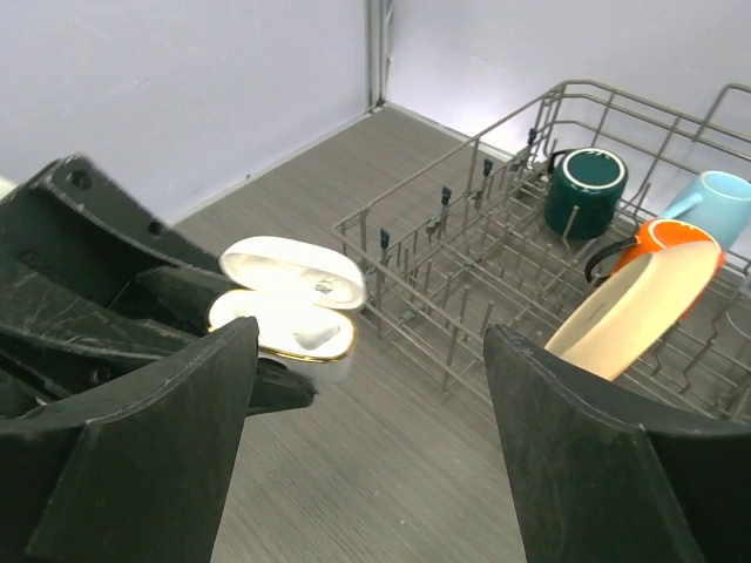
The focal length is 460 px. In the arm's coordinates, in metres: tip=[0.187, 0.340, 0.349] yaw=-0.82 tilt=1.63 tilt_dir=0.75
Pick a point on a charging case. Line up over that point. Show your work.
Charging case: pixel (300, 284)
Going straight down, the gripper lands: below the image
Gap right in the image ~ -0.026 m
Gap up in the image ~ 0.024 m
Image right, in the arm's axes = (cos(yaw), sin(yaw)) = (cos(-0.82), sin(-0.82)) = (0.682, -0.731)
Image up, in the arm's axes = (-sin(yaw), cos(yaw)) = (0.731, 0.682)
Move = gap right * image right + gap up * image up = -0.026 * (0.682, -0.731) + 0.024 * (0.731, 0.682) = (0.000, 0.035) m
Goal = tip + move = (0.187, 0.340) + (0.000, 0.035) = (0.187, 0.375) m
Distance to move = sqrt(0.000**2 + 0.035**2) = 0.035 m
Lined up before the move (within 0.02 m)? 0.035 >= 0.02, so no
